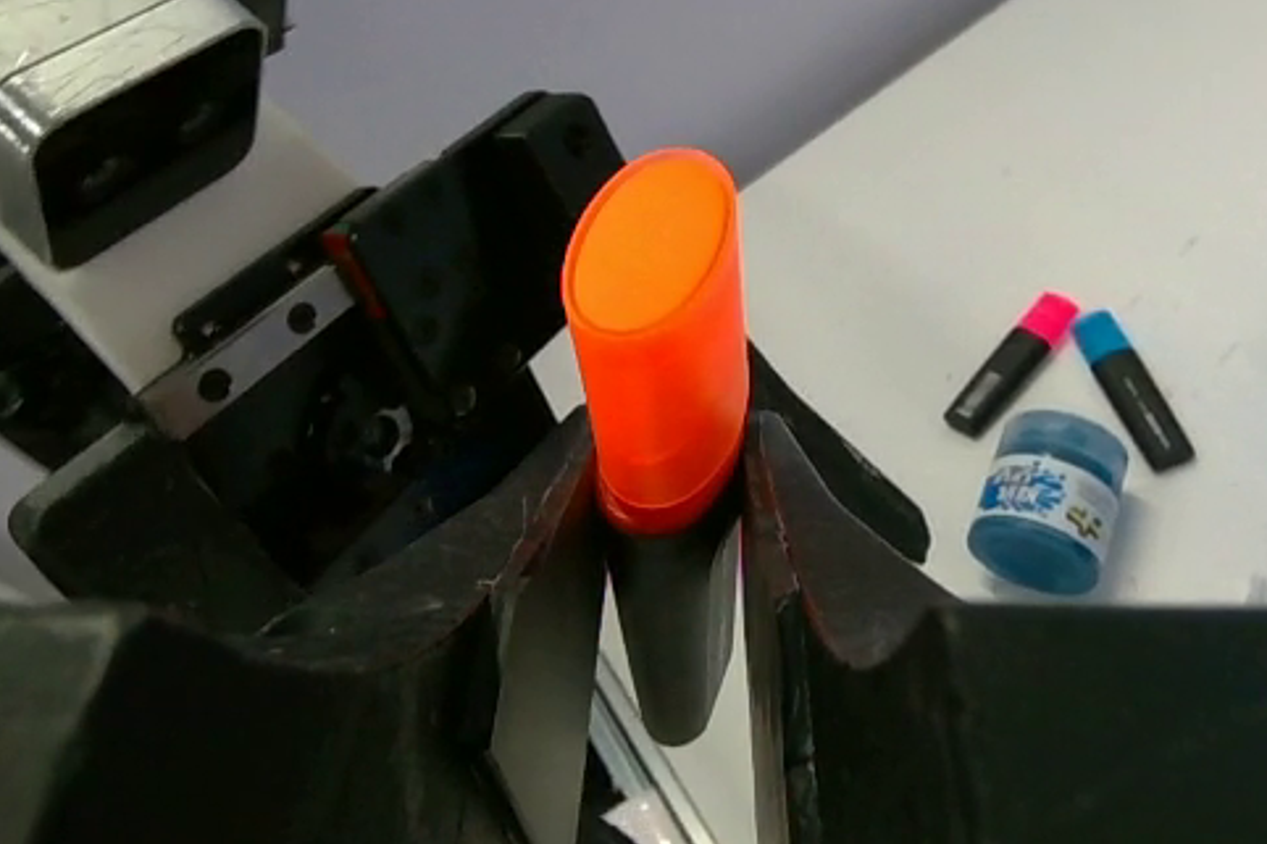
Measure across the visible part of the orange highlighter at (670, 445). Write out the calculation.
Real size ≈ 1.7 cm
Endpoints: (597, 450), (741, 441)
Size in pixels = sqrt((741 - 597)^2 + (450 - 441)^2) = 144 px
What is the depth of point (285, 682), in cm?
4.2
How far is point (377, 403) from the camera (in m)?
0.212
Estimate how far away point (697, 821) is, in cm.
50.6
